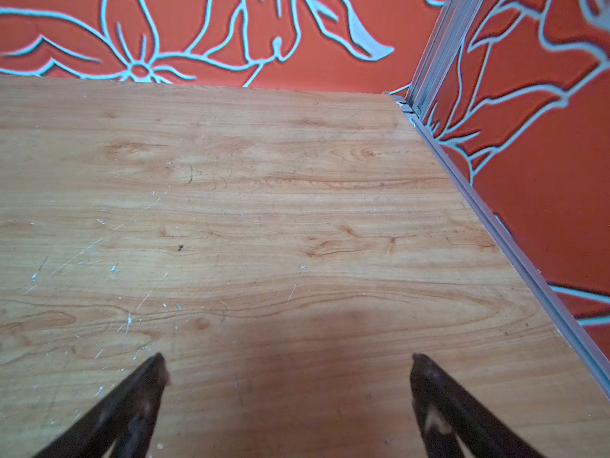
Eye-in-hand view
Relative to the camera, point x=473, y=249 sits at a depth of 24.6 centimeters.
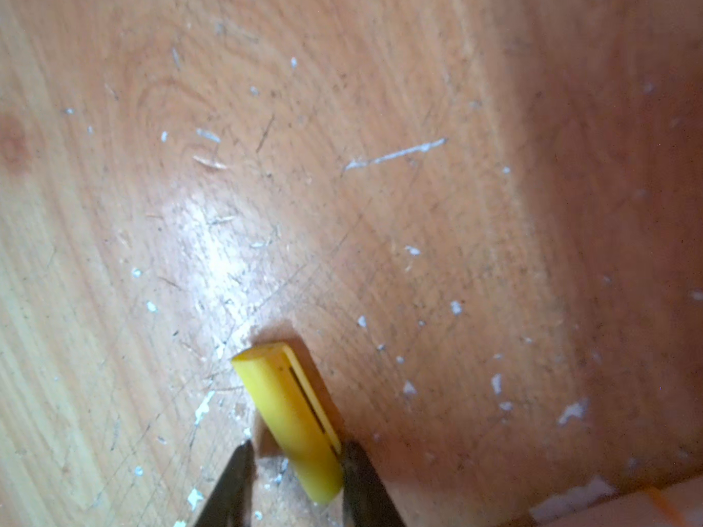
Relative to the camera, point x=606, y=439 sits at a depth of 9.3 centimeters.
